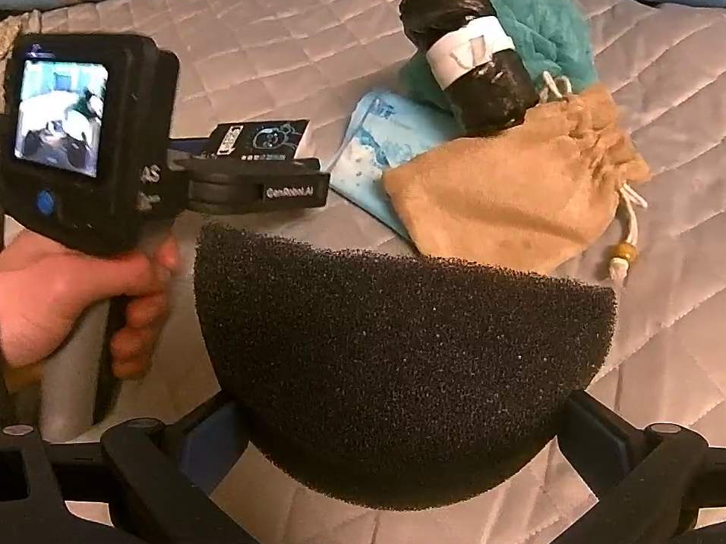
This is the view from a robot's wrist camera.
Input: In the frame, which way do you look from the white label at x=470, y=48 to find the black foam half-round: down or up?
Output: down
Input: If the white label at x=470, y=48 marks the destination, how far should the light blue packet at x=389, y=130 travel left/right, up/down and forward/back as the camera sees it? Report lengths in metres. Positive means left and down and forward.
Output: -0.041, -0.027, -0.065
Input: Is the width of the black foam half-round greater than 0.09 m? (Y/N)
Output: N
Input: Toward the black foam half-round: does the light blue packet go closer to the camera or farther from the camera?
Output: closer
